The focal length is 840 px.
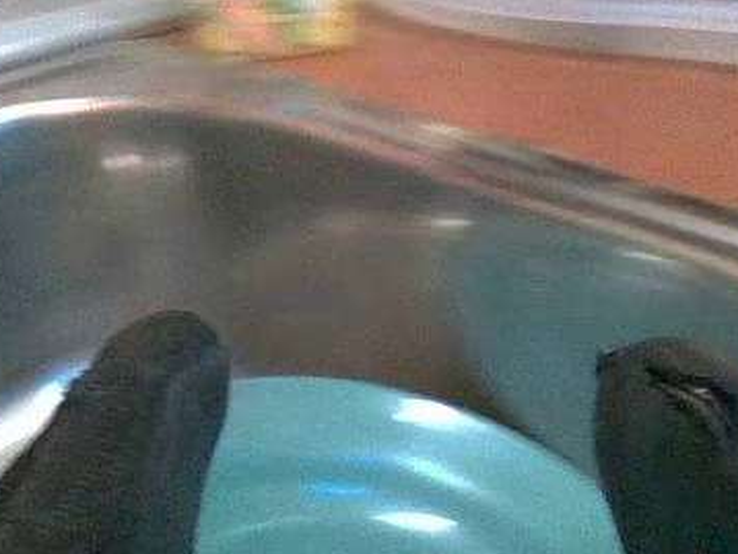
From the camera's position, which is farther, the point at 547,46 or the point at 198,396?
the point at 547,46

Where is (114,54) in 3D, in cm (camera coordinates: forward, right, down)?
(39.4, -12.2, -10.6)

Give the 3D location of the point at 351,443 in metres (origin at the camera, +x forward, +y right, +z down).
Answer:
(0.292, -0.007, 0.060)

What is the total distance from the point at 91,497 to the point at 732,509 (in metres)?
0.05

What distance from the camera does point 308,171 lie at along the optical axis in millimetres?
324

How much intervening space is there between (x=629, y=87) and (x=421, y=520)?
20.1 centimetres

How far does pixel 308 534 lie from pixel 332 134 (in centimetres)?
14.6

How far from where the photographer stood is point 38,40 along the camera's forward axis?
1.295 ft

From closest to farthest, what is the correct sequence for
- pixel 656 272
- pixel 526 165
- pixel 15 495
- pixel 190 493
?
1. pixel 15 495
2. pixel 190 493
3. pixel 656 272
4. pixel 526 165

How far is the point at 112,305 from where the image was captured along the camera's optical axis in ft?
1.21

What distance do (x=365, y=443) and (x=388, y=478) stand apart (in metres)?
0.02

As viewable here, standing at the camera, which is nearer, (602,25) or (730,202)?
(730,202)

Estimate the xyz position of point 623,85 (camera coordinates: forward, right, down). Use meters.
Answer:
(0.357, 0.107, -0.081)

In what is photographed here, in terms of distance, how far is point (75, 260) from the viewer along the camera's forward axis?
0.36 metres

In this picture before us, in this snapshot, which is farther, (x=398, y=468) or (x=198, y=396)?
(x=398, y=468)

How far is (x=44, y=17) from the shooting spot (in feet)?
1.33

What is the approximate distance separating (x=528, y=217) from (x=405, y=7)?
20.3 cm

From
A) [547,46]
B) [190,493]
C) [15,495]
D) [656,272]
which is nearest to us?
[15,495]

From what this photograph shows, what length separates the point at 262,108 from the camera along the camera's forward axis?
338 millimetres

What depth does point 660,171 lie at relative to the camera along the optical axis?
0.29m

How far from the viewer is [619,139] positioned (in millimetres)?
311

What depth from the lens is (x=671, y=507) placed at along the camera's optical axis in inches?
3.22

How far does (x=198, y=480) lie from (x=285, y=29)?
33.5 cm
